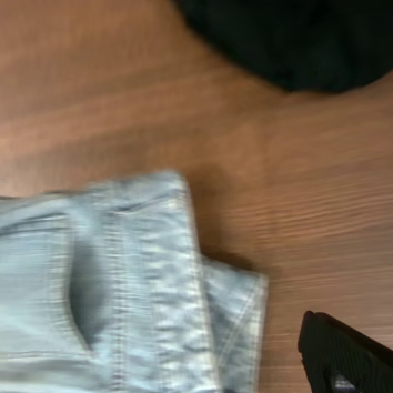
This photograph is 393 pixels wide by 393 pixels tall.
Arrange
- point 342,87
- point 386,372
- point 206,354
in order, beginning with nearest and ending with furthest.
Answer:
point 386,372, point 206,354, point 342,87

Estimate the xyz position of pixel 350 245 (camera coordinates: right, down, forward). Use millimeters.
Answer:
(114, 37, 288)

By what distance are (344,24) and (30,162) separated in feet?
0.883

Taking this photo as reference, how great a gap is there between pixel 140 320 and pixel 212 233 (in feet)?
0.287

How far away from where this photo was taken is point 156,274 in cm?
25.9

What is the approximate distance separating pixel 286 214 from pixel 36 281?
204 millimetres

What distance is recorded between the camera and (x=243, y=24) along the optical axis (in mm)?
270

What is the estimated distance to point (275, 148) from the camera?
29.1cm

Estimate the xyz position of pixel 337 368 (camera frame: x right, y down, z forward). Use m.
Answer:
(0.031, 0.038, 0.085)

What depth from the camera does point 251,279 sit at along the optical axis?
0.923ft

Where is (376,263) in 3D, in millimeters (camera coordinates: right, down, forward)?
(132, 50, 287)

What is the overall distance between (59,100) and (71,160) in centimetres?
5.4

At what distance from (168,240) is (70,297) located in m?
0.095

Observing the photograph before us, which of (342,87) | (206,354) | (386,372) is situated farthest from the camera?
(342,87)

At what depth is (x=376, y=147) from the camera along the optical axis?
0.941ft

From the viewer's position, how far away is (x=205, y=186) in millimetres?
294

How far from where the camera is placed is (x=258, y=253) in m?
0.292

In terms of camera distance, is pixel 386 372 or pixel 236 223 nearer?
pixel 386 372

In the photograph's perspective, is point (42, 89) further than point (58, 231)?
Yes

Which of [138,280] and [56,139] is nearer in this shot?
[138,280]

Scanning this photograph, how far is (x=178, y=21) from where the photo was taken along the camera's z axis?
0.970ft

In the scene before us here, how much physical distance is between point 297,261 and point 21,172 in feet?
0.797

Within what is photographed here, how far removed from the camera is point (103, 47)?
0.981 ft
